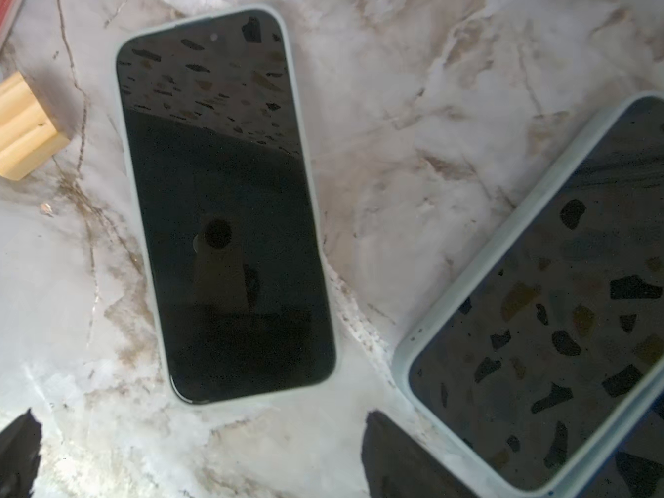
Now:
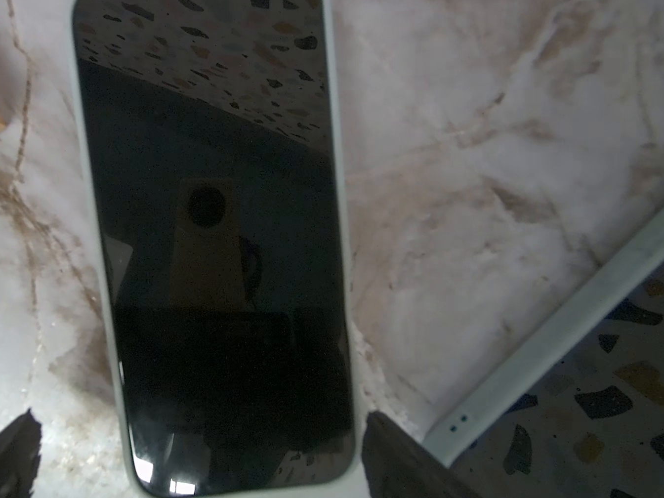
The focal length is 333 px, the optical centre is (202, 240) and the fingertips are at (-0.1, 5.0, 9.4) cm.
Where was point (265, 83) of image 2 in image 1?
[264, 107]
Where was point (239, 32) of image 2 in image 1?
[238, 65]
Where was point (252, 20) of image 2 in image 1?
[248, 54]
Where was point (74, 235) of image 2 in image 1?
[119, 214]
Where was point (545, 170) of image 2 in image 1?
[462, 141]
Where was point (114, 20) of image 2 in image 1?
[126, 64]
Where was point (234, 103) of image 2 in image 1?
[237, 128]
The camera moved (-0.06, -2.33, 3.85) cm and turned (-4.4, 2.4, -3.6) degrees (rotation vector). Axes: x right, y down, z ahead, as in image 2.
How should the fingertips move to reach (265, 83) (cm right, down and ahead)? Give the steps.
In image 1: (264, 107)
Lens distortion: small
Corrected for the turn = (264, 107) rotated by (4.4, -2.4, 3.6) degrees = (261, 81)
Shift in x = 261 - 265 = -4 px, too small to triangulate
Estimated depth ≈ 9.4 cm
Right of the camera ≈ 1.8 cm
Down from the camera ≈ -4.2 cm
Offset = (right, down, depth) - fingertips = (1.8, -4.2, 9.4) - (-0.1, 5.0, 9.4) = (1.9, -9.2, 0.0) cm
Is that point where the fingertips would close? no
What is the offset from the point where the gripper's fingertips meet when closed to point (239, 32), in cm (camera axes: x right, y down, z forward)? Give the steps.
In image 1: (238, 65)
Lens distortion: small
Corrected for the turn = (238, 65) rotated by (4.4, -2.4, 3.6) degrees = (237, 34)
Shift in x = 237 - 239 = -2 px, too small to triangulate
Estimated depth ≈ 9.3 cm
Right of the camera ≈ 1.1 cm
Down from the camera ≈ -5.5 cm
Offset = (right, down, depth) - fingertips = (1.1, -5.5, 9.3) - (-0.1, 5.0, 9.4) = (1.2, -10.5, -0.1) cm
Is that point where the fingertips would close? no
